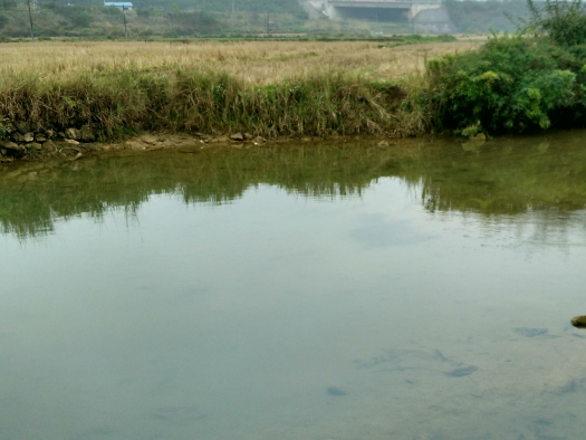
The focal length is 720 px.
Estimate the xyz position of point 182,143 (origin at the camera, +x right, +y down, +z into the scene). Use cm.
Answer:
(-193, -134, 1318)

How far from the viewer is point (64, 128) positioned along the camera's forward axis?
1288 cm

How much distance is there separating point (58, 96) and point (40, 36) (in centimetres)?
4320

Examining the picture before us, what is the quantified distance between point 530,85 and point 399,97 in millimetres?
2499

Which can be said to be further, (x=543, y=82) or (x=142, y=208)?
(x=543, y=82)

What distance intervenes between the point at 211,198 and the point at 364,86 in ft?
17.8

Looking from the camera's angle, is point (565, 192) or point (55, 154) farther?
point (55, 154)

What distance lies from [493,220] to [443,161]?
12.4ft

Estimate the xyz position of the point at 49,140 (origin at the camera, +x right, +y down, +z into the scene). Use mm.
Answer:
(-4033, -1316, 12657)

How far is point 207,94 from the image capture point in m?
13.5

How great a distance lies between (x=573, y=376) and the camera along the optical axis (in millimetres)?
4160

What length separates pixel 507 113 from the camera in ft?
42.6

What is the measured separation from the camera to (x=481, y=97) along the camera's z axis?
42.5 feet

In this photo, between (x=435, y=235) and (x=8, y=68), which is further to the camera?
(x=8, y=68)

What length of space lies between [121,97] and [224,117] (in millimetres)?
1812

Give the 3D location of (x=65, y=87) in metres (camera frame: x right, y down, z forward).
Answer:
(-3.80, -2.21, 12.79)

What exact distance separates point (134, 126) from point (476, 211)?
23.6 feet

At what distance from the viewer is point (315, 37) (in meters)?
57.3

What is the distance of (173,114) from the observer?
13.5 m

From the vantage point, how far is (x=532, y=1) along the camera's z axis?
15.6 metres

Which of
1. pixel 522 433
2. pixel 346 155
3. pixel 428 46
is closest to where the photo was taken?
pixel 522 433

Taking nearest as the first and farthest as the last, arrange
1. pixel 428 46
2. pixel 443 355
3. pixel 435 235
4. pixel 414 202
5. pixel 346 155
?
pixel 443 355
pixel 435 235
pixel 414 202
pixel 346 155
pixel 428 46

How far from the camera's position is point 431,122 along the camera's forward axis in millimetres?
13822
